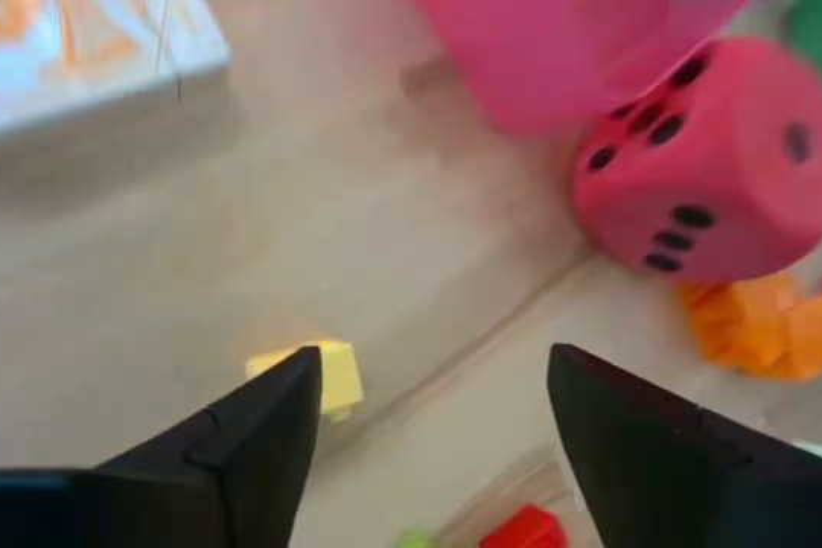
* **fingertips to the red die at <711, 159> along approach axis:** 3.5 inches
* **the white card box at <58, 63> left/right of gripper:** left
* **forward reach from the jaw tips to the white card box at <58, 63>:** 2.5 inches
* **the red die at <711, 159> left/right of gripper:** right
